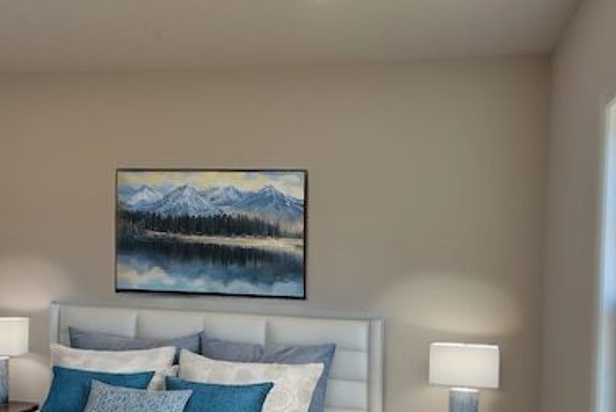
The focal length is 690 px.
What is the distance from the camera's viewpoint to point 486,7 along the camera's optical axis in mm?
3325

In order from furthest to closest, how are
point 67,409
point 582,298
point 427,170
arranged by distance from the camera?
point 427,170, point 67,409, point 582,298

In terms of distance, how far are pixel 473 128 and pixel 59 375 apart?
8.82 feet

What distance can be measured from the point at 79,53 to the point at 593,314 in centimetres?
316

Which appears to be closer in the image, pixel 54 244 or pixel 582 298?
pixel 582 298

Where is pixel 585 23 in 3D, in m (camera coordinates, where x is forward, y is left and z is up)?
(3.03, -1.18, 0.77)

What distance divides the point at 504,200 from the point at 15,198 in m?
3.14

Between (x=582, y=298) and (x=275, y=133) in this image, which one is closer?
(x=582, y=298)

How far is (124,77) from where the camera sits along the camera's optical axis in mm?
4486

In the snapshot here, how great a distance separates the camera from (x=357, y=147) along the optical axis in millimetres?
4144

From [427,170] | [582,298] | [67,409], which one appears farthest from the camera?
[427,170]

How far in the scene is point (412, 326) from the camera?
3994 mm

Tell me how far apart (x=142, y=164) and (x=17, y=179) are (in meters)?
0.92

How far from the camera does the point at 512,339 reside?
387 centimetres

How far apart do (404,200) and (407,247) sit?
279 mm

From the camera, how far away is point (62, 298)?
445cm

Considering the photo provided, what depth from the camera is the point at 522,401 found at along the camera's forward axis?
384 cm

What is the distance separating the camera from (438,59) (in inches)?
161

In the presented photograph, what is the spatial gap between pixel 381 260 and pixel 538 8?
5.18ft

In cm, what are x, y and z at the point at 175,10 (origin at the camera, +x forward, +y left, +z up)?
(341, 65, 95)

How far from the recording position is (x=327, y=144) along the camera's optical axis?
4179 mm

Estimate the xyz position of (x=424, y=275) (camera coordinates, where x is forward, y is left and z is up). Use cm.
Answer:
(401, -67, -41)

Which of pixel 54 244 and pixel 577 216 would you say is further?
pixel 54 244
